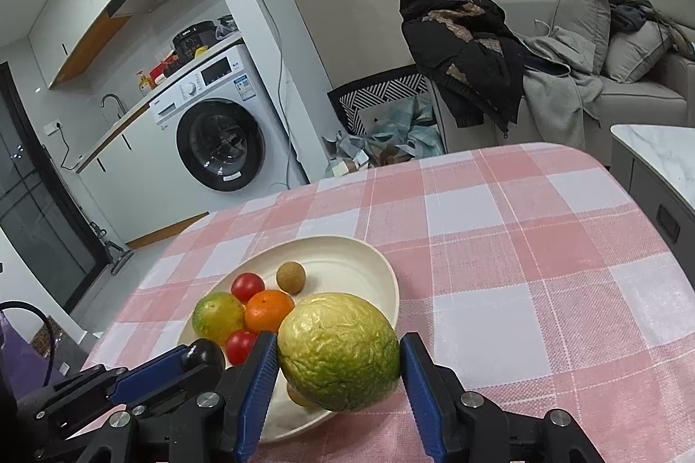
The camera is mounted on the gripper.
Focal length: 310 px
Q1. teleop here, will the yellow-green wrinkled round fruit located at (339, 347) fit between the pads at 100 millimetres open? True or false?
A1. true

Q2. Who is nearer to the camera, the cream plate or the yellow-green wrinkled round fruit located at (339, 347)?
A2. the yellow-green wrinkled round fruit

Q3. the depth at the washing machine? Give it in millimetres.
A3. 1475 millimetres

